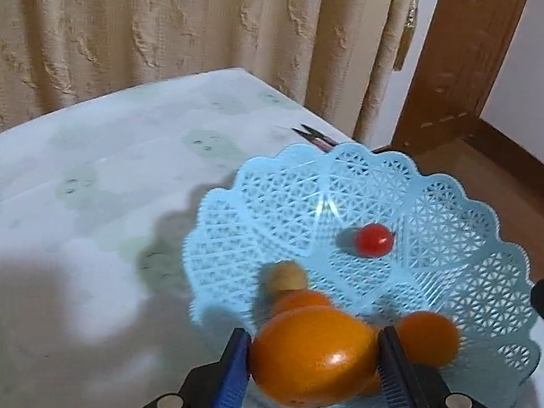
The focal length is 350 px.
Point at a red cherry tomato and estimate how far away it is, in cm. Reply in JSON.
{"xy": [373, 239], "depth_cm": 25.0}
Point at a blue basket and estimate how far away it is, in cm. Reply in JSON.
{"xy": [296, 203], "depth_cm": 25.2}
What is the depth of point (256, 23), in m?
0.601
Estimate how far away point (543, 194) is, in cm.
195.1
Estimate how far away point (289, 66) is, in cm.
73.5
